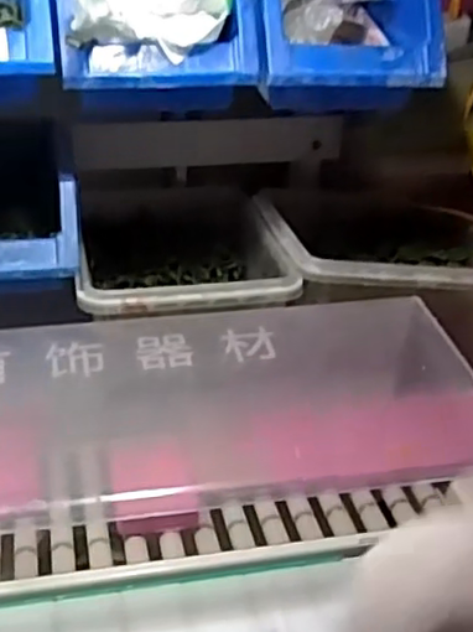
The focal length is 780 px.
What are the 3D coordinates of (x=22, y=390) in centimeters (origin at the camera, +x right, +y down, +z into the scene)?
(-13.2, 4.6, 47.4)

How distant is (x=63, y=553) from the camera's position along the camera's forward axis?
0.491m

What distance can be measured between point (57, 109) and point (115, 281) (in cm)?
14.5

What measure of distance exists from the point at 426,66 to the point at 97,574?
1.268 ft

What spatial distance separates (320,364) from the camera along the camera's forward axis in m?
0.589

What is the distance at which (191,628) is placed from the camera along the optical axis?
432 mm

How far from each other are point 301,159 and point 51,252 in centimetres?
27.4

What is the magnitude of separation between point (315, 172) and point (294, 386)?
222mm

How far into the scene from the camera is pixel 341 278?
1.856ft

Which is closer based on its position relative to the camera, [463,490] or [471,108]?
[463,490]

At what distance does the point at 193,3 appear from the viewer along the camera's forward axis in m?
0.482

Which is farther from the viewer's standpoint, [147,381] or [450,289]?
[450,289]

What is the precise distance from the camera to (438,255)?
0.685 meters

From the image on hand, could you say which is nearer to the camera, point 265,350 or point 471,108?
point 265,350

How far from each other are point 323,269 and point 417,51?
156mm

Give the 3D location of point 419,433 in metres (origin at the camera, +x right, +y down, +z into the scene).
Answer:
(0.135, 0.087, 0.579)

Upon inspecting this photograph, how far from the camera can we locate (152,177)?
2.269 ft

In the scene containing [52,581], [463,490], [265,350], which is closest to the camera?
[52,581]

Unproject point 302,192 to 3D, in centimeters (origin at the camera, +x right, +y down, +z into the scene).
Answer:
(6.0, -11.2, 71.7)

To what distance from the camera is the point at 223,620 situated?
43.7cm

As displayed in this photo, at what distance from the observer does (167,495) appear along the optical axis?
20.38 inches

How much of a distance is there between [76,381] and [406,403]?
0.821 ft

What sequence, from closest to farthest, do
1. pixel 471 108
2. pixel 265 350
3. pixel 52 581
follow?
pixel 52 581
pixel 265 350
pixel 471 108
